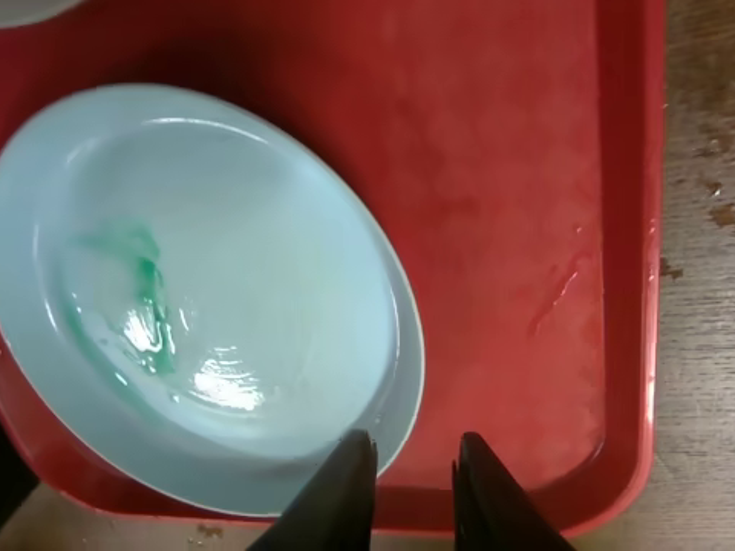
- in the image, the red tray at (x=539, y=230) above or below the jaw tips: above
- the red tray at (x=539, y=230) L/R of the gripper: right
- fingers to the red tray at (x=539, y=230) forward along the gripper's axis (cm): 9.4
